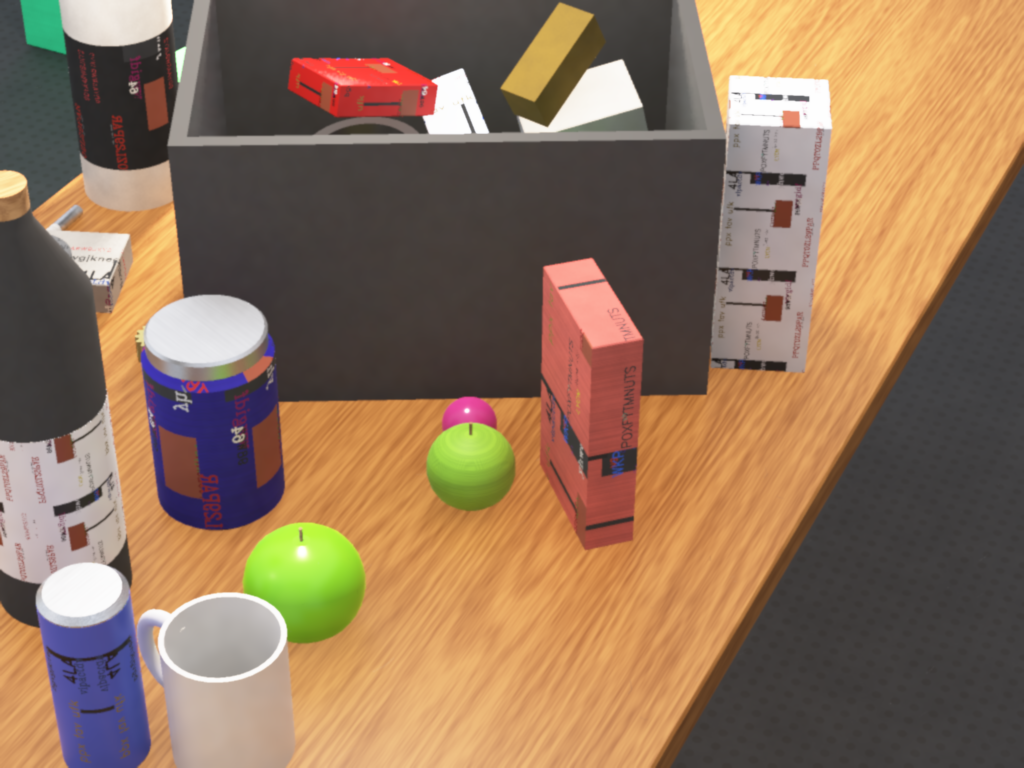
does the mug at (230, 706) sit further than 2m away from the lens
nope

Can you tell how far the battery at (67, 219) is from the camera?
1.75m

What is the depth value of the box at (770, 222)?
1.52m

